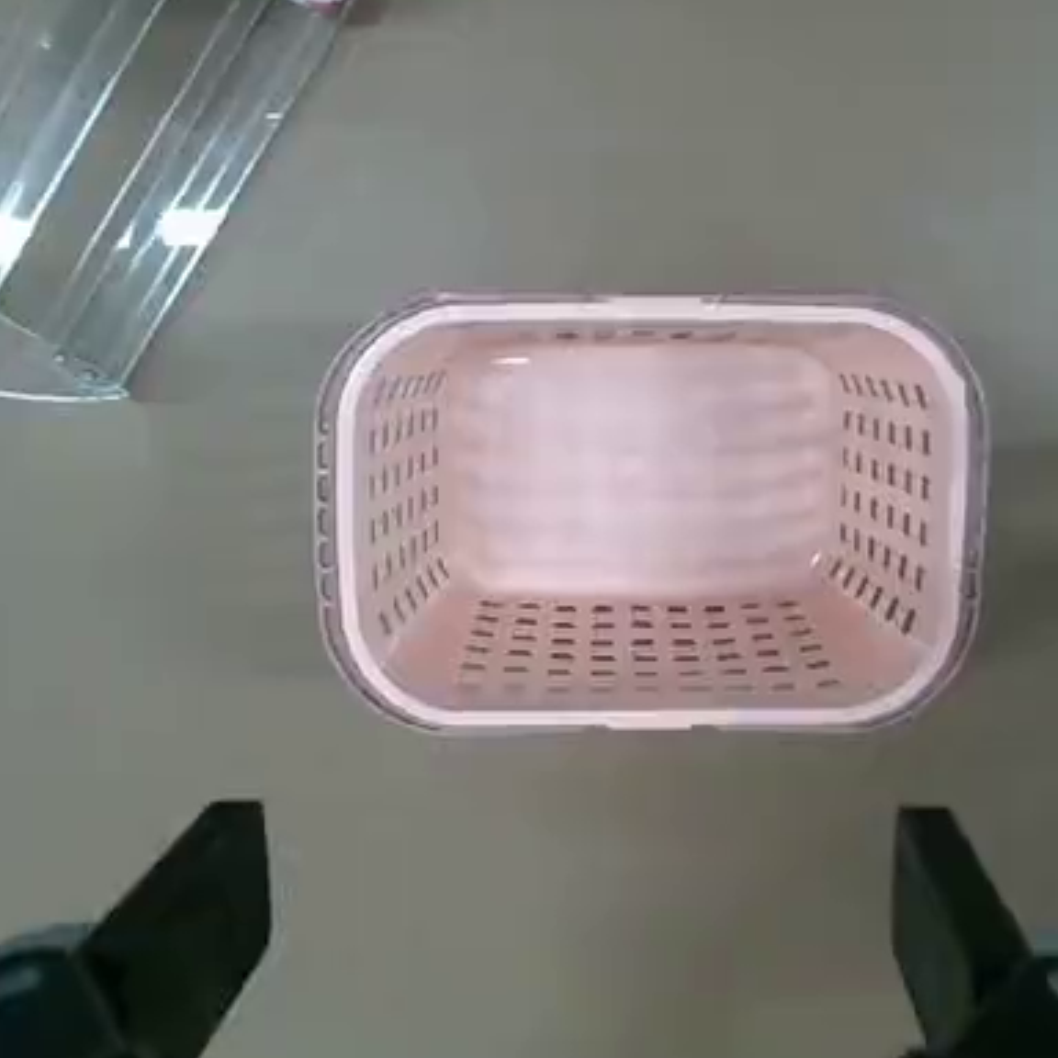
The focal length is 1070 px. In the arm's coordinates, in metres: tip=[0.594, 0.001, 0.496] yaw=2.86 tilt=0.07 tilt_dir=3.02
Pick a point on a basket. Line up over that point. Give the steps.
Basket: pixel (654, 312)
Going straight down, the gripper lands at: (590, 464)
Offset right in the picture ≈ 0.030 m
Offset up in the picture ≈ 0.085 m
Picture right, in the arm's axes = (cos(yaw), sin(yaw)) = (cos(2.86), sin(2.86)) = (-0.961, 0.278)
Picture up, in the arm's axes = (-sin(yaw), cos(yaw)) = (-0.278, -0.961)
Move = offset right × picture right + offset up × picture up = 0.030 × (-0.961, 0.278) + 0.085 × (-0.278, -0.961) = (-0.052, -0.073) m
Target = tip + move = (0.594, 0.001) + (-0.052, -0.073) = (0.542, -0.072) m
Length of the move = √((-0.052)² + (-0.073)²) = 0.090 m
Lined up to begin with (within 0.02 m)? 0.090 ≥ 0.02, so no
